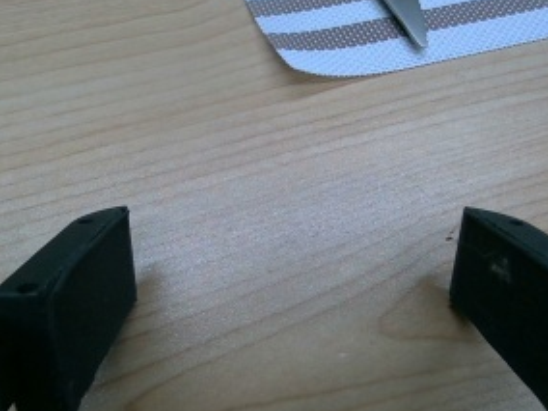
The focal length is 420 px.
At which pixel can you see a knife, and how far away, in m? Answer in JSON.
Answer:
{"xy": [398, 6], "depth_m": 0.153}

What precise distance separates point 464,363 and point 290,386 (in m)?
0.041

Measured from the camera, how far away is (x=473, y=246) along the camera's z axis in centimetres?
8.6

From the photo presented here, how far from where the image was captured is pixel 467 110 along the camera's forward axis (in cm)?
13.7

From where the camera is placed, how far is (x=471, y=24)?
15.6 cm

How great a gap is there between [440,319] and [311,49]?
95mm

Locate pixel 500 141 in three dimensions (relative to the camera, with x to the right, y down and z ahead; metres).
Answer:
(0.070, -0.020, 0.132)

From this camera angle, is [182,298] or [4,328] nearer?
[4,328]

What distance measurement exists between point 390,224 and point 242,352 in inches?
2.07

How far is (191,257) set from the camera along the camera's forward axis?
0.358ft

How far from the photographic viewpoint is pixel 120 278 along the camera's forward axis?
84mm

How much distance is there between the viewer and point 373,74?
14.2 centimetres

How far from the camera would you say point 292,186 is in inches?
4.76

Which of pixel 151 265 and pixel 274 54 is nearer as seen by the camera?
pixel 151 265

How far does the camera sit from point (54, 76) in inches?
5.36

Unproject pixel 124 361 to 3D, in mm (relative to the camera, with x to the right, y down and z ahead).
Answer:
(-35, 37, 96)

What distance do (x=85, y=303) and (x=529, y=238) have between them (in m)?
0.079

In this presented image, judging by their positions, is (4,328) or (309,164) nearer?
(4,328)
